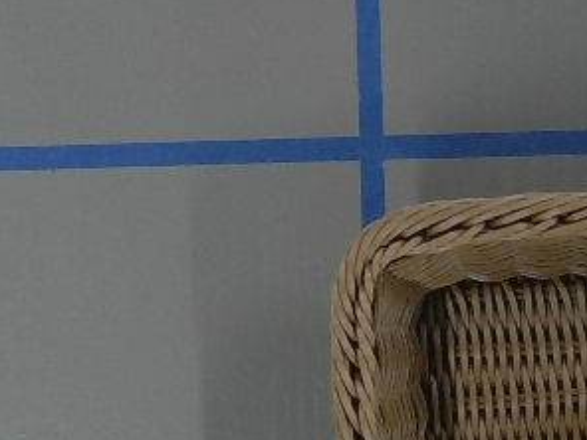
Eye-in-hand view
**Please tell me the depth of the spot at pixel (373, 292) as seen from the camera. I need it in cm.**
The camera is 32.2 cm from the spot at pixel (373, 292).

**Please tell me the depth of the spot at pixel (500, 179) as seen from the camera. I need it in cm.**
The camera is 38.8 cm from the spot at pixel (500, 179).

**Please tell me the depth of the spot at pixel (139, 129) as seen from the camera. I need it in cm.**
The camera is 38.8 cm from the spot at pixel (139, 129).

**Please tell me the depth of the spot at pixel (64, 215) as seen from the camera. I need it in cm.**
The camera is 38.9 cm from the spot at pixel (64, 215).

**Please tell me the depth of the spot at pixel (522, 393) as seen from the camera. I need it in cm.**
The camera is 37.8 cm from the spot at pixel (522, 393).

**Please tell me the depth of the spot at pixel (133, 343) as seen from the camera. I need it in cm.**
The camera is 39.2 cm from the spot at pixel (133, 343).

